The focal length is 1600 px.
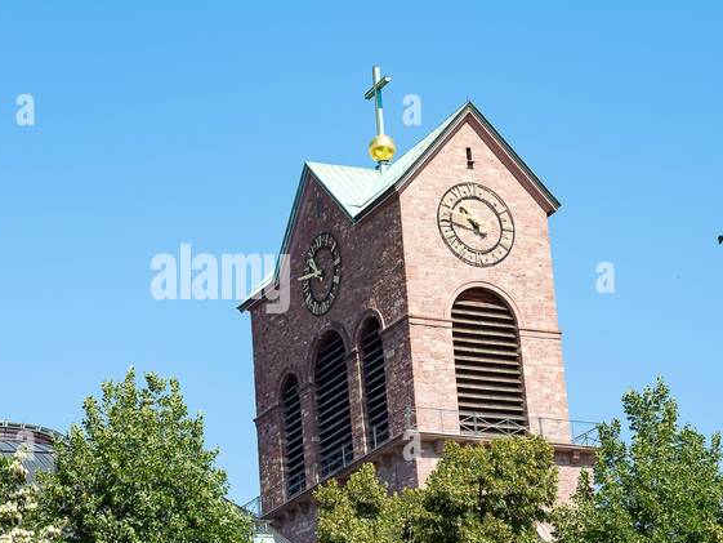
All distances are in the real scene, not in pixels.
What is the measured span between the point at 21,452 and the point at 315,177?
29.5 meters

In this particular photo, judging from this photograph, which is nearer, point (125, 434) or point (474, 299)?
point (125, 434)

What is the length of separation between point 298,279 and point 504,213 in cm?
851

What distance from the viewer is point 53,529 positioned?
106 feet

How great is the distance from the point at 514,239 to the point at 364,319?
6.17 metres

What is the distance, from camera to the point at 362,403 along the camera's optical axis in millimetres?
55765

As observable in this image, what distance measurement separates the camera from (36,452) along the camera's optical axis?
65311 mm

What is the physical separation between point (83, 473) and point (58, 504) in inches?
37.0

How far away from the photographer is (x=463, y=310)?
5570 centimetres

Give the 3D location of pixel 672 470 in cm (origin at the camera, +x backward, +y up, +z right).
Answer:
(-3902, -478, 742)

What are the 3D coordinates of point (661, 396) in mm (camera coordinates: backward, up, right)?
(-41009, -3168, 7531)

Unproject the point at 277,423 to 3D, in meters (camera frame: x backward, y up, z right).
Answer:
(-61.14, -5.84, -3.21)

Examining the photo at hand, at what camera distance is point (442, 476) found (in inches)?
1569

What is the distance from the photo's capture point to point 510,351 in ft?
183

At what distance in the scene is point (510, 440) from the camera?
41.1 metres

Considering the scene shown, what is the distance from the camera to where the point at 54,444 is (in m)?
37.7

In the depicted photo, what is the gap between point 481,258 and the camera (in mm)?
56403

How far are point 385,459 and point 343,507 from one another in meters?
12.7

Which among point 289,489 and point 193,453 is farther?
point 289,489

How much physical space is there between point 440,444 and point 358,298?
7328 millimetres
